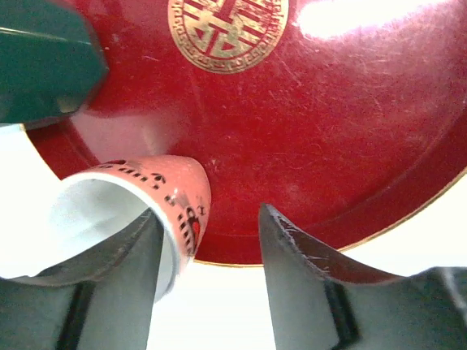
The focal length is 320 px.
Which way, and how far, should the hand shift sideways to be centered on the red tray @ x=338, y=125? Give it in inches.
2.9 inches to the right.
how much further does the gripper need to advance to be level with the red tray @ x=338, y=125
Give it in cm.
About 5.5 centimetres.
